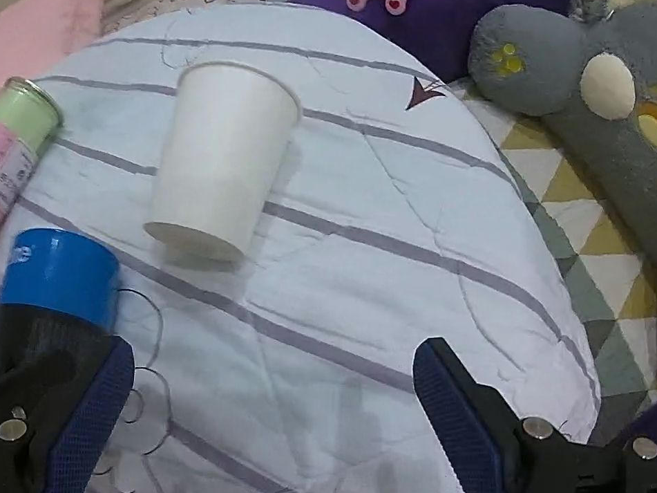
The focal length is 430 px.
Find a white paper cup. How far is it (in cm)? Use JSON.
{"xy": [235, 118], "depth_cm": 19.7}
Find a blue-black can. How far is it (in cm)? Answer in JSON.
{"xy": [58, 293], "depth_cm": 18.2}
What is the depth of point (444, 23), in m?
0.55
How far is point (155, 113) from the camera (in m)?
0.31
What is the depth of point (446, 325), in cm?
17.8
